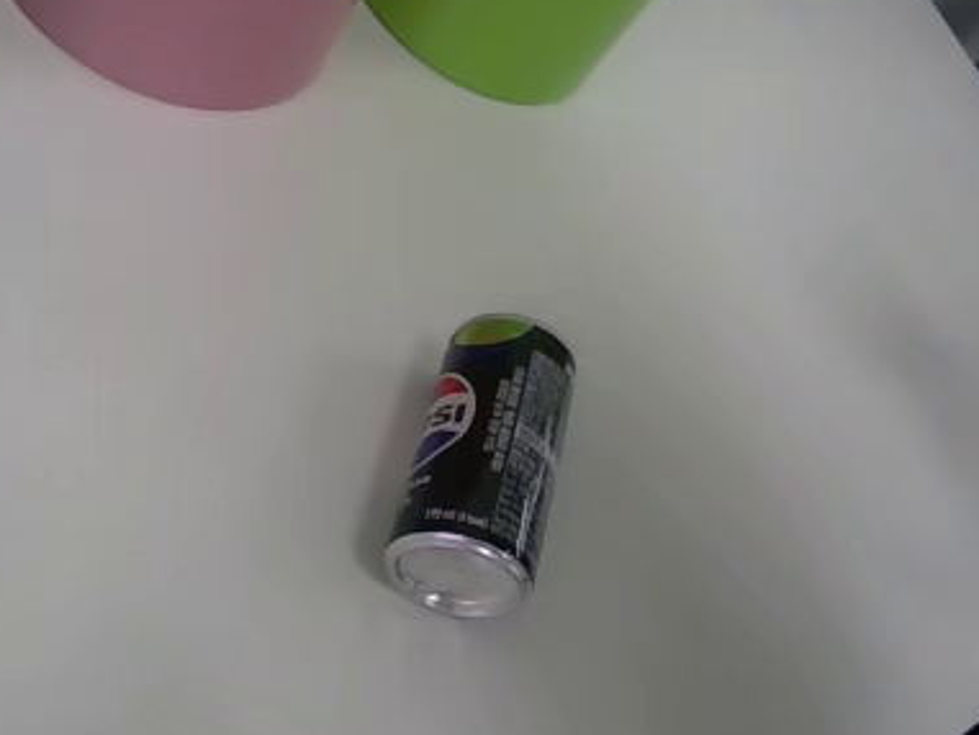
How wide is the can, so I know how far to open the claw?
around 5.0 centimetres
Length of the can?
around 11.3 centimetres
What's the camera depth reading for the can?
around 34.5 centimetres
